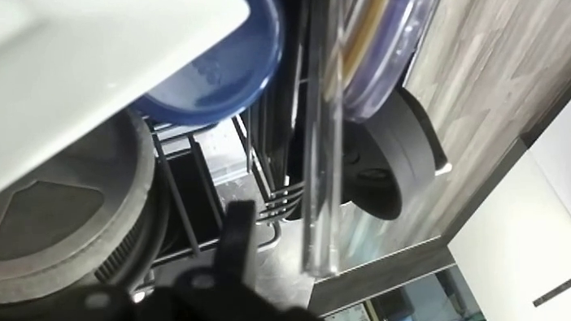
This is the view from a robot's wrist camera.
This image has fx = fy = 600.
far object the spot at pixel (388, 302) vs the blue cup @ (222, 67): The spot at pixel (388, 302)
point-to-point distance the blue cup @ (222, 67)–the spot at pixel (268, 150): 0.15 m
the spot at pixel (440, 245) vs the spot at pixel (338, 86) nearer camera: The spot at pixel (338, 86)
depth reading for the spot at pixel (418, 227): 5.28 m
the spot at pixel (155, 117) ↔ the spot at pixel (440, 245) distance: 5.71 m
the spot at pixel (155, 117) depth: 0.20 m
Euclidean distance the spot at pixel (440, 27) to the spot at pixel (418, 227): 3.05 m
